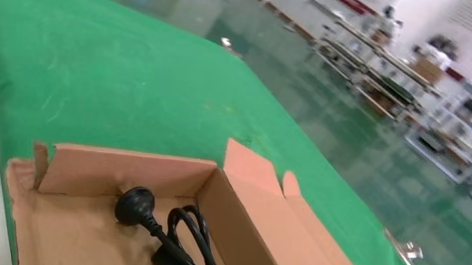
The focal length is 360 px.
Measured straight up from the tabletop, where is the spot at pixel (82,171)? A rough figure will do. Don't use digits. four centimetres
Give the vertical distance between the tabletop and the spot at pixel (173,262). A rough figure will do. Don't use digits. three centimetres
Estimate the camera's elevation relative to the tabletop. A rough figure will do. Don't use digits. twenty-six centimetres
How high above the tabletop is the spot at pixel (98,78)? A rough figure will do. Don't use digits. zero centimetres
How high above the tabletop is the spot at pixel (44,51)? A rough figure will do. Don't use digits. zero centimetres
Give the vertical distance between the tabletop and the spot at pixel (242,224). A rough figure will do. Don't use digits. five centimetres
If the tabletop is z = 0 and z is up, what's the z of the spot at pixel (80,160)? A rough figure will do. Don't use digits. five centimetres
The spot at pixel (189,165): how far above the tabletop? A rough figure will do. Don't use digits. six centimetres
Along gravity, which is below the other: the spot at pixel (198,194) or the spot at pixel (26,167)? the spot at pixel (198,194)
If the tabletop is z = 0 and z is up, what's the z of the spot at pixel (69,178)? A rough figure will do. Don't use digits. three centimetres
